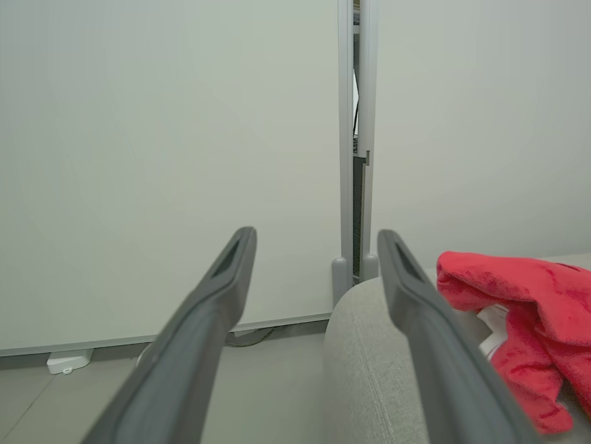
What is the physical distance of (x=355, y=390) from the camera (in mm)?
327

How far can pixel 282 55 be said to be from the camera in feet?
1.995

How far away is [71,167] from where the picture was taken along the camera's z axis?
0.655m

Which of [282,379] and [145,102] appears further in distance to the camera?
[282,379]

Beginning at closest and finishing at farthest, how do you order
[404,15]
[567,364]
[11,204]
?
1. [567,364]
2. [404,15]
3. [11,204]

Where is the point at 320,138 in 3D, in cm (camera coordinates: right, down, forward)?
(5.4, -18.2, 66.9)

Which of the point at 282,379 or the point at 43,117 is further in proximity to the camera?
the point at 282,379

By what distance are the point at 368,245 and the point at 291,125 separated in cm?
34.4

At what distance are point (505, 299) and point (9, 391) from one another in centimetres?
107.9

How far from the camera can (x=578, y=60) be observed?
24.64 inches

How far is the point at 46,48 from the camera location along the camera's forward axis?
0.579m

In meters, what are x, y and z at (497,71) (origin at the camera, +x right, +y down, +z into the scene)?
(0.437, -0.329, 0.629)

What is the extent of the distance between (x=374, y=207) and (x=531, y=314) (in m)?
0.501

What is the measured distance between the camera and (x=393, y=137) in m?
0.674

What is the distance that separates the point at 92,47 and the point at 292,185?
1.491 feet

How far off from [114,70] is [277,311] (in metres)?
0.637

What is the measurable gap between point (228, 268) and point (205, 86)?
618 millimetres

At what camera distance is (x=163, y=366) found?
0.063m

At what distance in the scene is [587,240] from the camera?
2.630 ft

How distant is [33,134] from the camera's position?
0.628 meters

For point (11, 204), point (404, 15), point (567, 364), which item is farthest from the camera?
point (11, 204)

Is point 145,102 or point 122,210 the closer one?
point 145,102

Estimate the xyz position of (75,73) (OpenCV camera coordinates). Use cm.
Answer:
(-41.4, -27.9, 59.7)
